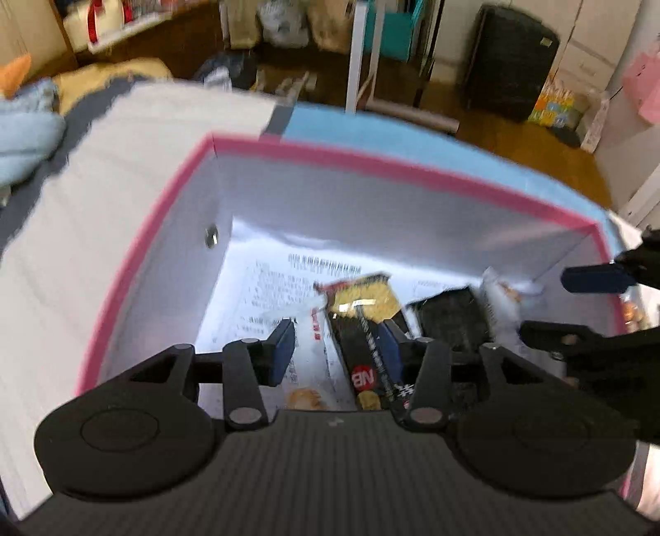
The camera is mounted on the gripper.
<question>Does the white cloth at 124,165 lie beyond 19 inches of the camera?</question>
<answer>No</answer>
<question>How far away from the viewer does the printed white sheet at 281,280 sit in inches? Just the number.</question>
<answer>9.5</answer>
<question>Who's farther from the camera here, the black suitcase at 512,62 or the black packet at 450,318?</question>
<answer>black suitcase</answer>
